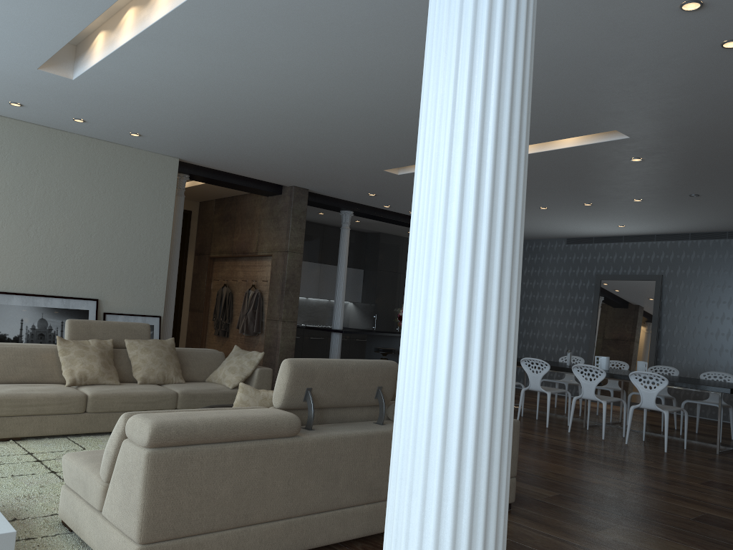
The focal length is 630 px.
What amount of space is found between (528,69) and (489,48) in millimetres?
73

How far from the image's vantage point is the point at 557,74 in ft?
14.7

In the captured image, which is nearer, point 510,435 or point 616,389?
point 510,435

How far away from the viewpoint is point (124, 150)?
7613 mm

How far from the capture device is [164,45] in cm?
453

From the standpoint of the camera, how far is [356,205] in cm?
1044

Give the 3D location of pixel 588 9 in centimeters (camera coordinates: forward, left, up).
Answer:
(356, -125, 149)

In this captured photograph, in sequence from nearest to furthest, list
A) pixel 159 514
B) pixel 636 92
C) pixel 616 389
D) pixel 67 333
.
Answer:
1. pixel 159 514
2. pixel 636 92
3. pixel 67 333
4. pixel 616 389

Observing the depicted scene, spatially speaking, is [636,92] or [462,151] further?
[636,92]

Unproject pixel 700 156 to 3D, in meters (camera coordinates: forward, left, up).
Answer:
(6.18, -3.25, 1.15)

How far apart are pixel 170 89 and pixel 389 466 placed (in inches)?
149

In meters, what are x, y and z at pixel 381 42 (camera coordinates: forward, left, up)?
(4.20, -0.10, 1.54)

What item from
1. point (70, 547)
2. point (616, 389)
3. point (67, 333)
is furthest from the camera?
point (616, 389)

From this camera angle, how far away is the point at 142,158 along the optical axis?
306 inches

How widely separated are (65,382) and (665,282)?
30.6 feet

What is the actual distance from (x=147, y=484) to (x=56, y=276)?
5333 mm

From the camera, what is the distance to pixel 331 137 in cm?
657

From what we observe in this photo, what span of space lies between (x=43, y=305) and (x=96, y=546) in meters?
4.90

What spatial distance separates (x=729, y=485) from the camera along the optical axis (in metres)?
5.43

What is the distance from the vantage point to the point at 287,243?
922 cm

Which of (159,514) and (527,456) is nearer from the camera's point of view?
(159,514)

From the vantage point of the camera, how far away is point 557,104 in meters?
5.08

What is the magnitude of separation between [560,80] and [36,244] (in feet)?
18.6
